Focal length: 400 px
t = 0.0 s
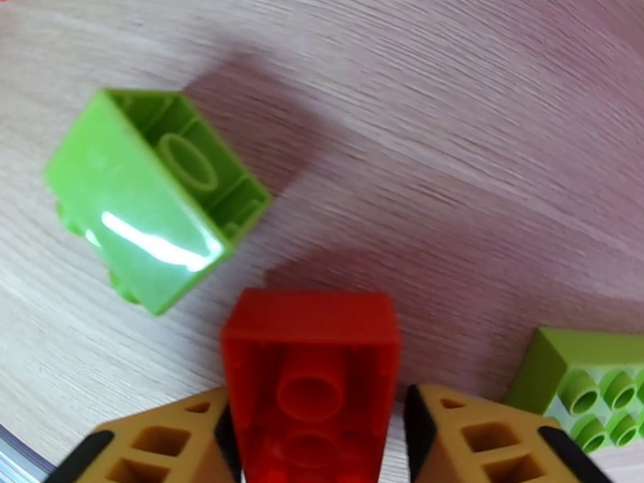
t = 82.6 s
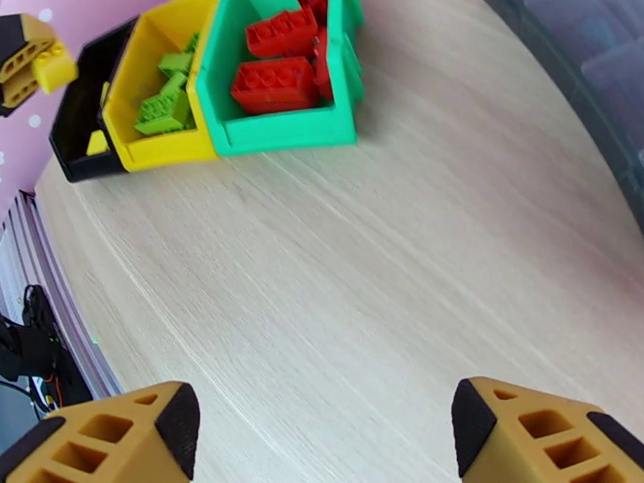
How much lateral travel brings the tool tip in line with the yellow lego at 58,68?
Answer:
The lateral shift required before the jaws line up with the yellow lego at 58,68 is 8.5 in left.
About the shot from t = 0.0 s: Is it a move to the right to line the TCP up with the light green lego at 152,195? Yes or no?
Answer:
No
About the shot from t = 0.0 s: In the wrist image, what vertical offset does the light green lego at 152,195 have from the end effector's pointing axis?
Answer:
In the tool frame, the light green lego at 152,195's up/down displacement from the approach line is 2.5 in up.
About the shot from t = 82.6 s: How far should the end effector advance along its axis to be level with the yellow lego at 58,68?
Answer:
Depth-wise, along the approach, the yellow lego at 58,68 lies in front of the fingers by 8.5 in.
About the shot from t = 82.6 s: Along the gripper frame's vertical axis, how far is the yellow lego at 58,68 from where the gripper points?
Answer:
According to the wrist camera, the yellow lego at 58,68 sits relative to the claw's center line at 2.9 in up.
